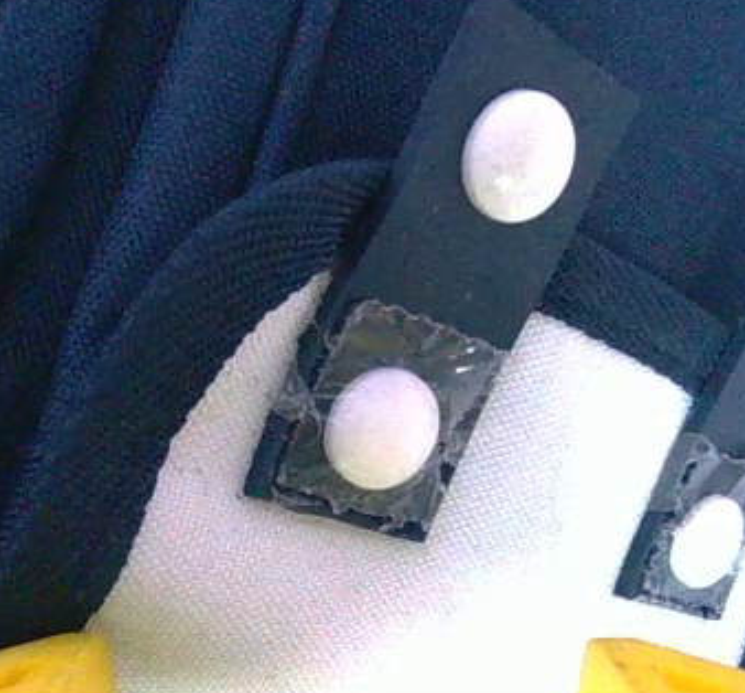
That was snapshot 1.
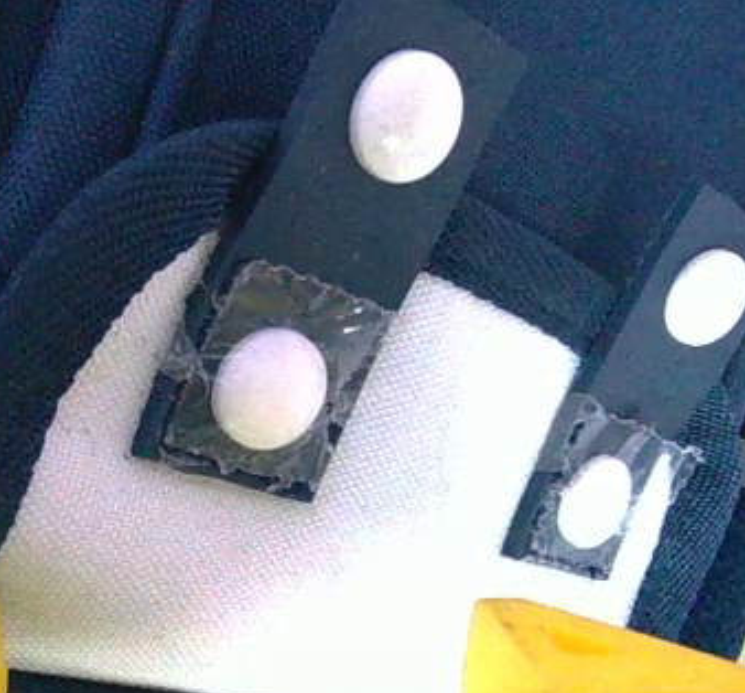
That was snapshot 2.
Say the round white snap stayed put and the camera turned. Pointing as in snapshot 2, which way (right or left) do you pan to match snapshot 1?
left
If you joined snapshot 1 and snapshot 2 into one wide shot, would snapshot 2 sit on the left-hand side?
no
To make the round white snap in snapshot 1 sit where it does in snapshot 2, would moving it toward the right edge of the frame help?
no
